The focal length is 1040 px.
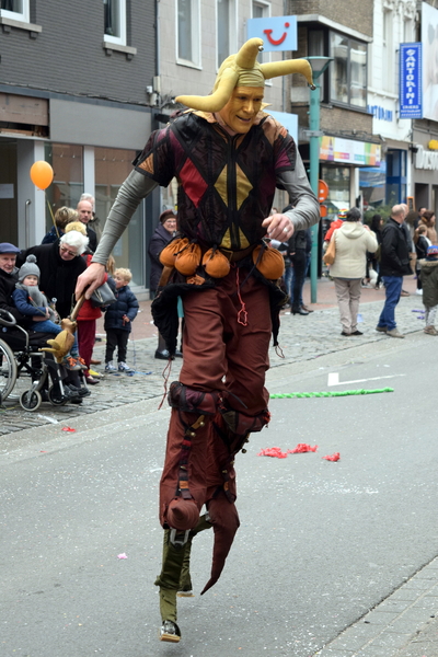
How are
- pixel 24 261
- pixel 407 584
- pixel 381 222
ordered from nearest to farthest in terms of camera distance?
pixel 407 584 → pixel 24 261 → pixel 381 222

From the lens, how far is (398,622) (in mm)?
4008

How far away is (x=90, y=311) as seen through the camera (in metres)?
10.6

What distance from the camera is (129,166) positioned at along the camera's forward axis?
64.5 feet

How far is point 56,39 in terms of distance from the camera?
1747 cm

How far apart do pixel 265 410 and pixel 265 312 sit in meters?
0.38

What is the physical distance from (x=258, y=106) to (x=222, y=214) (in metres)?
0.42

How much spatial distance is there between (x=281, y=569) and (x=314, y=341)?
393 inches

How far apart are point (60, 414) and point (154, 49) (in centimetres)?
1311

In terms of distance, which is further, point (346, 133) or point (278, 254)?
point (346, 133)

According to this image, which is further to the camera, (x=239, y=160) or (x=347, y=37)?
(x=347, y=37)

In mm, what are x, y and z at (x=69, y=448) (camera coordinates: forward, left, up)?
(7691, 1105, -886)

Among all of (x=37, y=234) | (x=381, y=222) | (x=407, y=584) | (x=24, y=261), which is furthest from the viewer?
(x=381, y=222)

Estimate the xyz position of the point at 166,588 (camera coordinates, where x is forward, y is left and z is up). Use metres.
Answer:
(3.82, 0.19, -0.96)

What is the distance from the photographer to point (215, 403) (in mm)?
3777

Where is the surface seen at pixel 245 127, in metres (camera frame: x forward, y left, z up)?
(3.86, -0.10, 0.75)

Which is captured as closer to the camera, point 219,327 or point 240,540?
point 219,327

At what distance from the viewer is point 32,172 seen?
44.1 ft

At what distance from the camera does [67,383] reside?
9.43 metres

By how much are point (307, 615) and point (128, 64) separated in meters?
16.9

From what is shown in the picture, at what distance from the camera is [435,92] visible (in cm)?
3744

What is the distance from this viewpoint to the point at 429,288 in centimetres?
1572

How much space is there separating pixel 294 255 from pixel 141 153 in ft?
45.6
